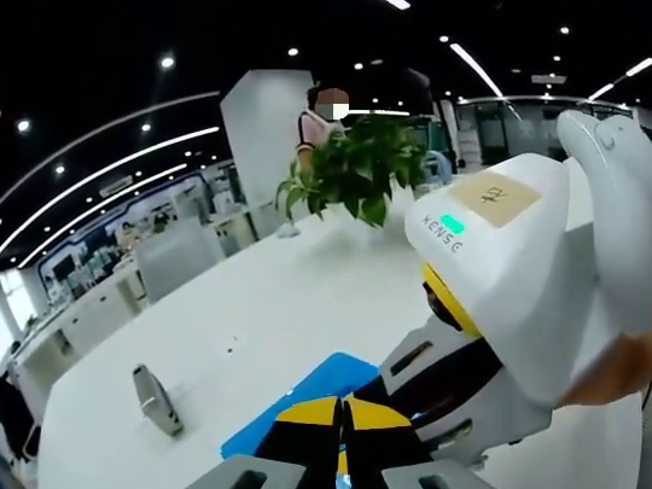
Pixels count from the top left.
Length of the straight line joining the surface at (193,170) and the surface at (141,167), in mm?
1102 mm
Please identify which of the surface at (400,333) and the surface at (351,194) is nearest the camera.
The surface at (400,333)
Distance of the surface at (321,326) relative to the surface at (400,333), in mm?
132 mm
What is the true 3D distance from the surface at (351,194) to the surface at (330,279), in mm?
205 mm
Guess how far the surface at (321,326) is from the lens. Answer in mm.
397 mm
